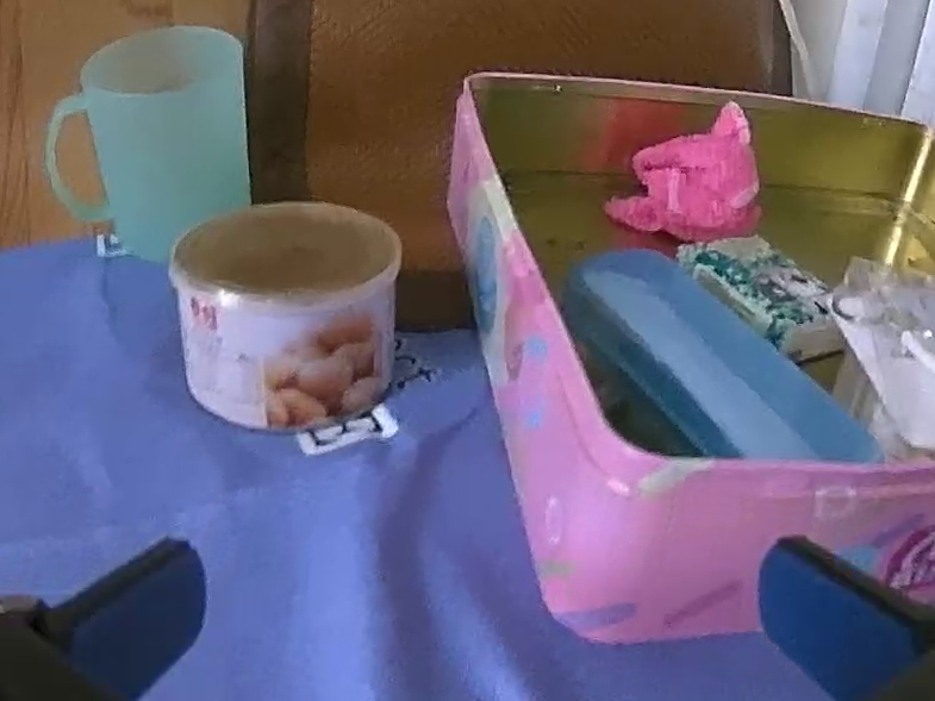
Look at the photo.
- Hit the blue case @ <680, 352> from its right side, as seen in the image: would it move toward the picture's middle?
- yes
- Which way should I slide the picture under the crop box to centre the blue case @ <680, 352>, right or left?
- left
